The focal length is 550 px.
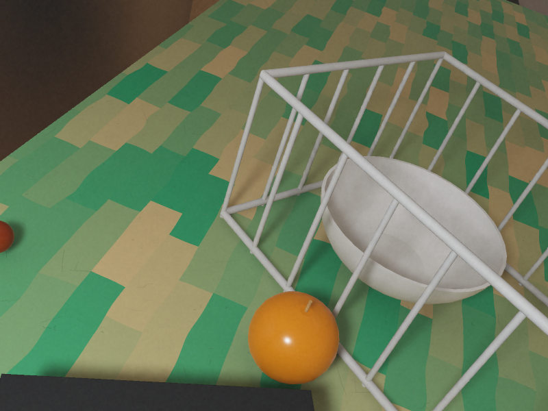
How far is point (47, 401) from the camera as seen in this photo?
0.975ft

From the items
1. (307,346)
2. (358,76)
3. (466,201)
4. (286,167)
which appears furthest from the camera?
(358,76)

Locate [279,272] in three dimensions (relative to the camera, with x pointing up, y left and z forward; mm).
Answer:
(-58, -5, 475)

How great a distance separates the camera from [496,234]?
51.9 centimetres

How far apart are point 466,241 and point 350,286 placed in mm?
194

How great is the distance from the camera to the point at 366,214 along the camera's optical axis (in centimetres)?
56.7

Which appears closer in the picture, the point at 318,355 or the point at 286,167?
the point at 318,355

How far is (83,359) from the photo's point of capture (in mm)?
374

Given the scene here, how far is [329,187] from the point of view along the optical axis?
0.398m

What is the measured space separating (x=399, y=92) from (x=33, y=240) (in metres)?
0.373

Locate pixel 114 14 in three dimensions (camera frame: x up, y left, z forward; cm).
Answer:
(42.1, 35.1, 121.9)

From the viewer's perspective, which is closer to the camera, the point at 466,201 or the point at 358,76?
the point at 466,201

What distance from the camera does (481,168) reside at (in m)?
0.570

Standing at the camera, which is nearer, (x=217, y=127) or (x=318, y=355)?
(x=318, y=355)

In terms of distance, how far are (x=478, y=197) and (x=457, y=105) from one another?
24.5 cm

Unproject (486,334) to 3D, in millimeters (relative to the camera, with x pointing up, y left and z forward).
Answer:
(-116, -191, 499)

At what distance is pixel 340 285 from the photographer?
495mm

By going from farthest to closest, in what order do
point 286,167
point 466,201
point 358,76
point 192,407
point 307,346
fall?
point 358,76
point 286,167
point 466,201
point 307,346
point 192,407

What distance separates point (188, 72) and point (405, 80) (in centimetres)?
29.0

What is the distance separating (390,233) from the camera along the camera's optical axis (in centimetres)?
56.5

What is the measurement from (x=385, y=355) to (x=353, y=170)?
21.3 cm

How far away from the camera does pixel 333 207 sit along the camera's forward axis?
535 millimetres

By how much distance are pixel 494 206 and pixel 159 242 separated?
416mm
